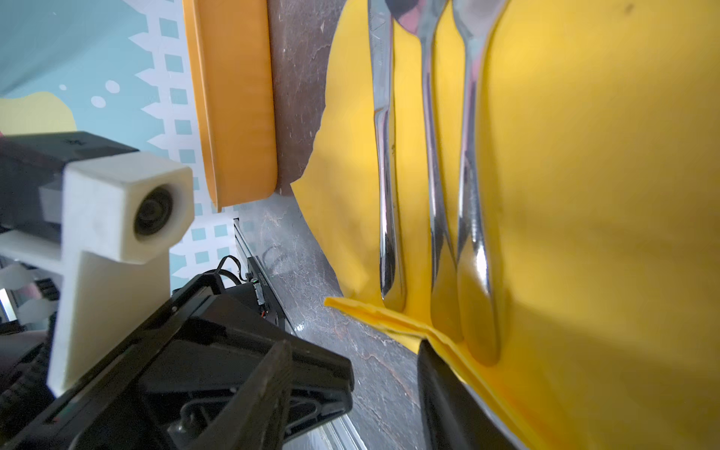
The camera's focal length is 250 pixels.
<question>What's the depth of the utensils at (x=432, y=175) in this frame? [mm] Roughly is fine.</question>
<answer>102</answer>
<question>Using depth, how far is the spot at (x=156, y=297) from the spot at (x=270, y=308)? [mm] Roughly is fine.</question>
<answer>275</answer>
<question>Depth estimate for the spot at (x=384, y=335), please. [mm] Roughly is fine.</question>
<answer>152</answer>
